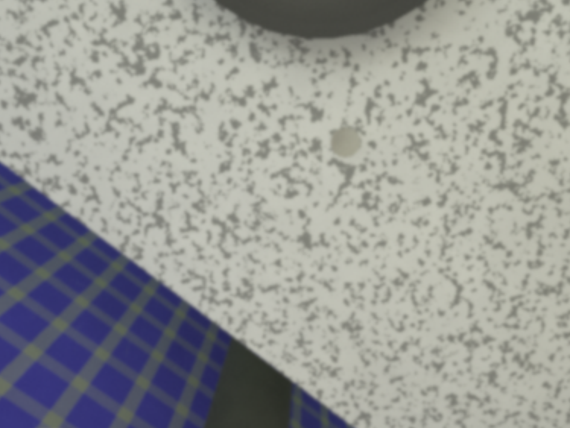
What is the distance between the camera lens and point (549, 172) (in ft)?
1.245

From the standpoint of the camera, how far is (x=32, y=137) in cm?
39.5

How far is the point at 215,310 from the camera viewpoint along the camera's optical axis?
0.429m

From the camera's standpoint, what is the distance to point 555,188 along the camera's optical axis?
383 mm

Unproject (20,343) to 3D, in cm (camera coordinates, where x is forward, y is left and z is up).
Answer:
(52.0, 27.8, -13.7)

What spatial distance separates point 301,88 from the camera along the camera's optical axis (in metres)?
0.373

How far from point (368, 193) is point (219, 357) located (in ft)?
1.493

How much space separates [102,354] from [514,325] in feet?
1.477

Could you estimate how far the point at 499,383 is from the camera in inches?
17.03

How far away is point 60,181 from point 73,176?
0.041ft

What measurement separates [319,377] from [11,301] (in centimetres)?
36.1

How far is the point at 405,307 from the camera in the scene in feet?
1.369

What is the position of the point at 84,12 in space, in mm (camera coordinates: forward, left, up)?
(368, 143, 142)

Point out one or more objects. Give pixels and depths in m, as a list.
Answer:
- coin (345,141): 0.380 m

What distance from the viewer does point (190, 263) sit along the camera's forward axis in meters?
0.417
